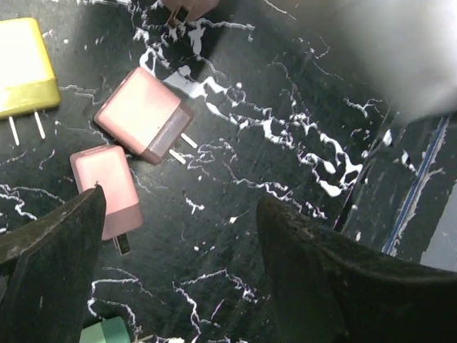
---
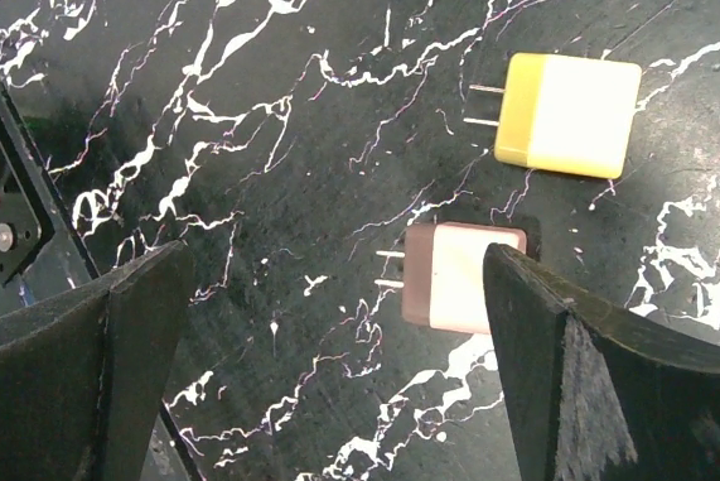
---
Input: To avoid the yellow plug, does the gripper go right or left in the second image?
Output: Left
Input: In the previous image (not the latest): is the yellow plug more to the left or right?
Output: Left
